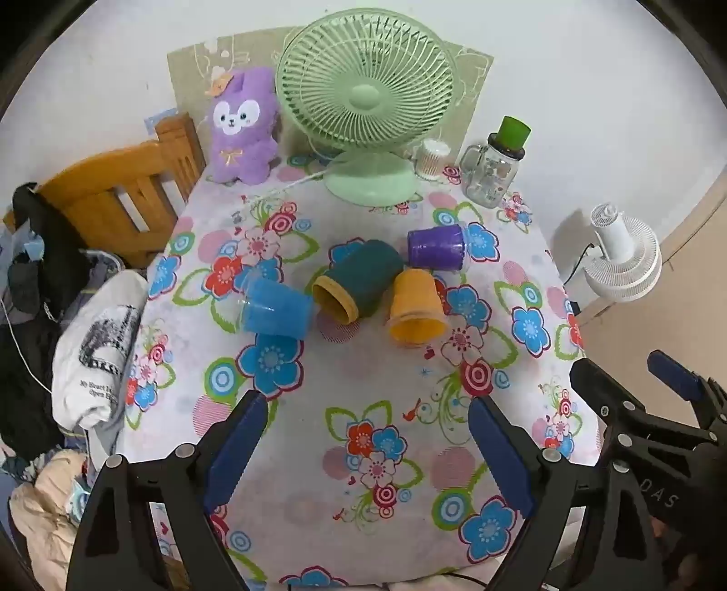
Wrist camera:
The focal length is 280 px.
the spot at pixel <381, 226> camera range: 43.3 cm
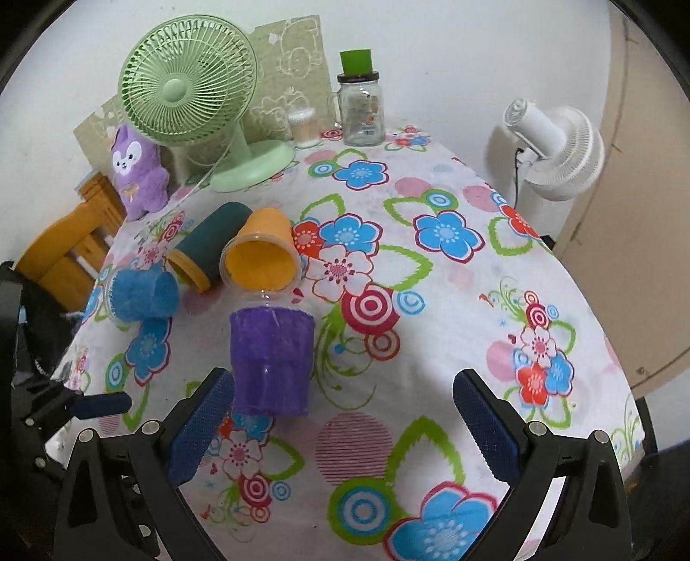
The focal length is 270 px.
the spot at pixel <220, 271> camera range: 23.2 cm
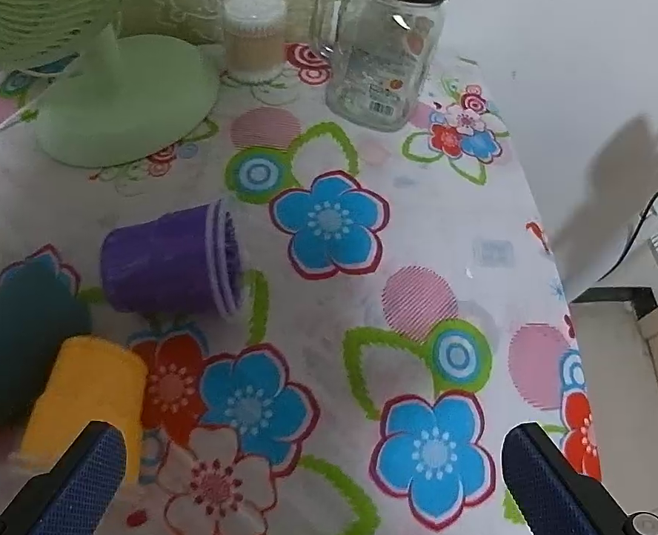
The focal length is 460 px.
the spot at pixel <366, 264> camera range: 31.2 cm
